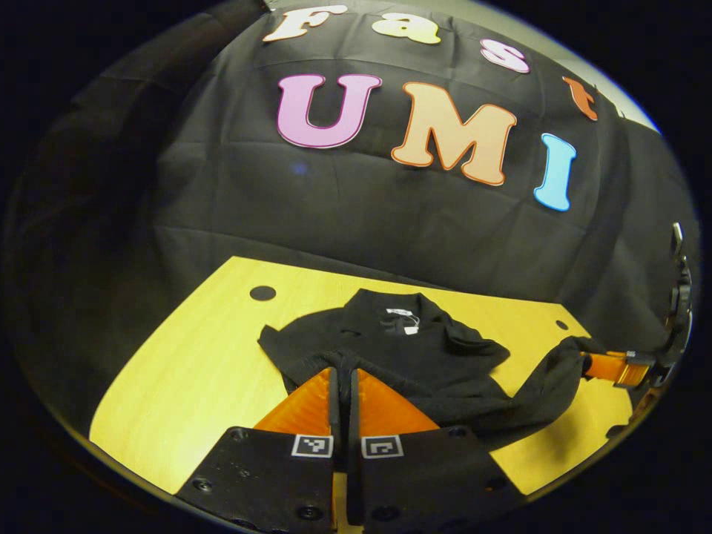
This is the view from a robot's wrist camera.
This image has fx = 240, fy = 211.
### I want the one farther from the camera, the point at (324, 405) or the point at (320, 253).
The point at (320, 253).

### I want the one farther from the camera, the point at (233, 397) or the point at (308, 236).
The point at (308, 236).

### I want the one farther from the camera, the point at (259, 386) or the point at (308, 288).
The point at (308, 288).

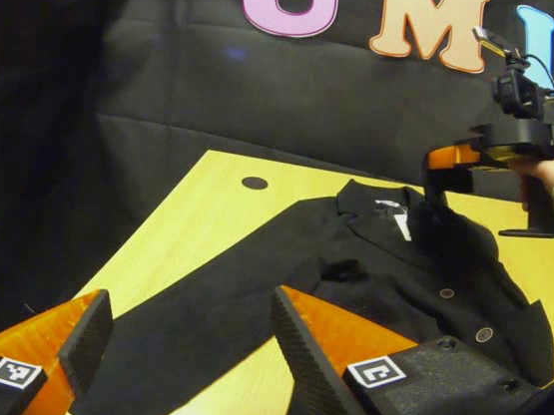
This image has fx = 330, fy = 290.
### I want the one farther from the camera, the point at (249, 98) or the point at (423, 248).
The point at (249, 98).

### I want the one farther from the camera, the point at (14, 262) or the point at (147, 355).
The point at (14, 262).

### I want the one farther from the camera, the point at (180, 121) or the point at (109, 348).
The point at (180, 121).

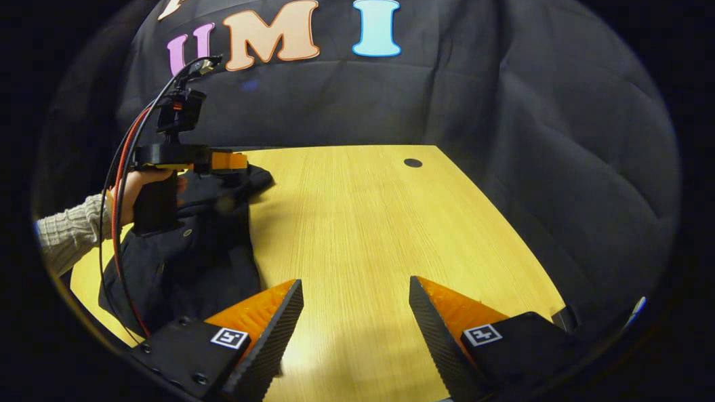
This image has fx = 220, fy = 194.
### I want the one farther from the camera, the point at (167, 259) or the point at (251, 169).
The point at (251, 169).

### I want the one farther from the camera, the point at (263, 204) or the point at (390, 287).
The point at (263, 204).

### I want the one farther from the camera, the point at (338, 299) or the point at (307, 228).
The point at (307, 228).

